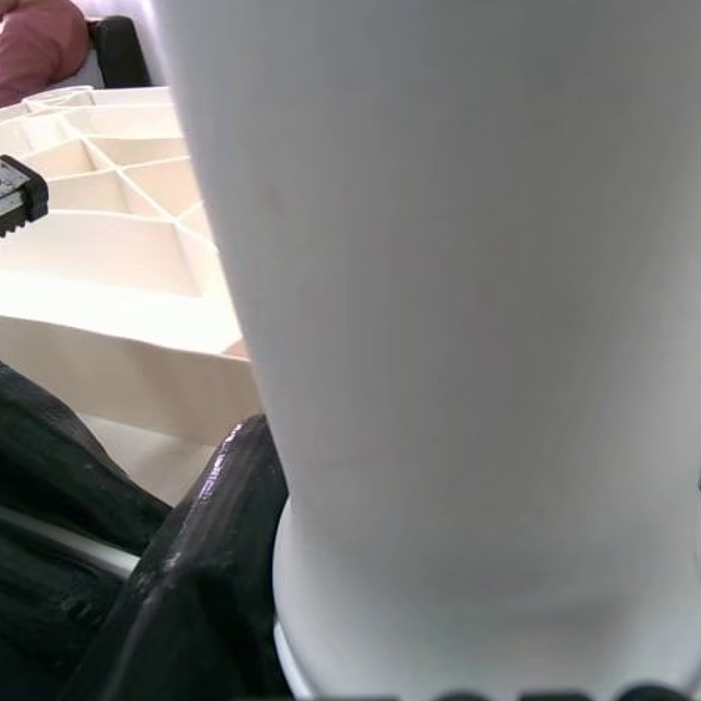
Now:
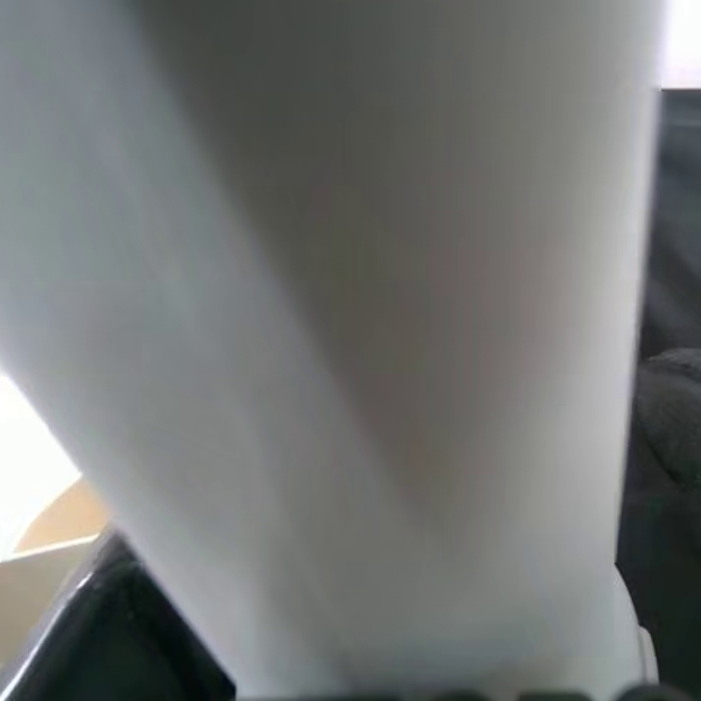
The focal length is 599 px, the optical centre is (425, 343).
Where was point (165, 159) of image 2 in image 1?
out of view
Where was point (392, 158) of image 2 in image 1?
out of view
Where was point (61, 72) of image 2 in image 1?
out of view
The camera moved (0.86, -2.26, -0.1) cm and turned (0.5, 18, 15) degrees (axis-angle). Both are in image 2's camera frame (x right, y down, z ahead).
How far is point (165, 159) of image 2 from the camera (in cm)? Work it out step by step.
Same point in image 1: out of view, so can't triangulate
Depth ≈ 4.7 cm
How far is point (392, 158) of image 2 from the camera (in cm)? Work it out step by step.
Same point in image 1: out of view, so can't triangulate
Depth ≈ 4.7 cm
